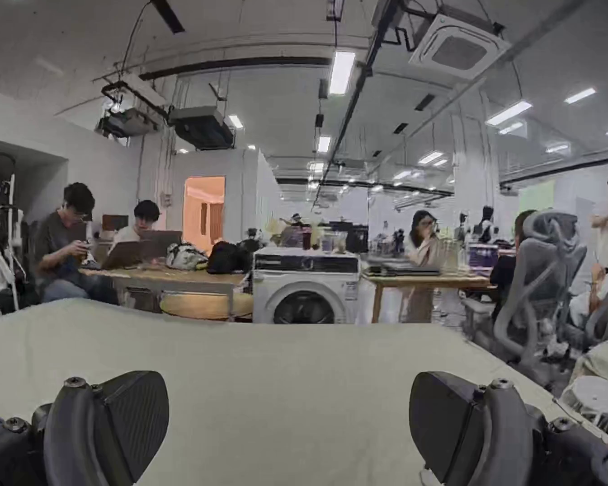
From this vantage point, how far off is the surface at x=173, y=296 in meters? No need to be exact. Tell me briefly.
1.8 m, roughly.

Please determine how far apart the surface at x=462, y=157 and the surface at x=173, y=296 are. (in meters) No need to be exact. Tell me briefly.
Straight line: 6.9 m.

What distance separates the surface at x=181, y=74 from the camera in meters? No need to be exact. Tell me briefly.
It's 5.2 m away.

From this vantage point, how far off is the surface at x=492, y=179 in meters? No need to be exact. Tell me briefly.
5.4 m from the camera.

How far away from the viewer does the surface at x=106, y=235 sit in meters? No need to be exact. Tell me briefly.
3.8 m from the camera.

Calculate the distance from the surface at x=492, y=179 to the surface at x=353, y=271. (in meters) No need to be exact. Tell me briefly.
Roughly 6.4 m.

